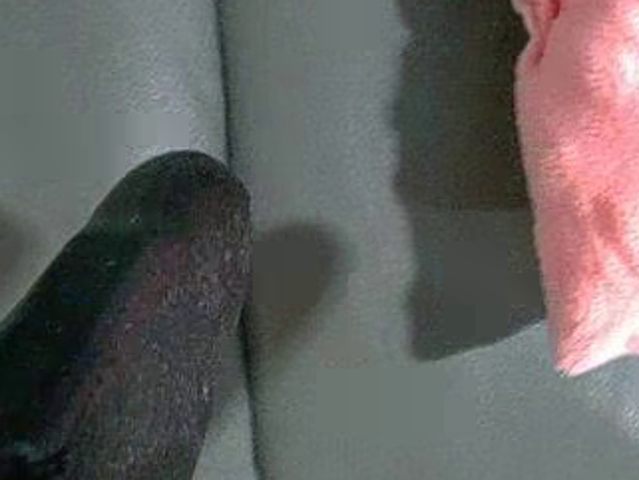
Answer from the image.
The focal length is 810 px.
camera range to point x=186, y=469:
4 inches
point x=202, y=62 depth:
8 inches
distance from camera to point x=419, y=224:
8 inches
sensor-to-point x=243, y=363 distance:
8 inches
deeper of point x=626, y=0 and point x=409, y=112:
Point x=409, y=112
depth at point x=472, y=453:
8 inches
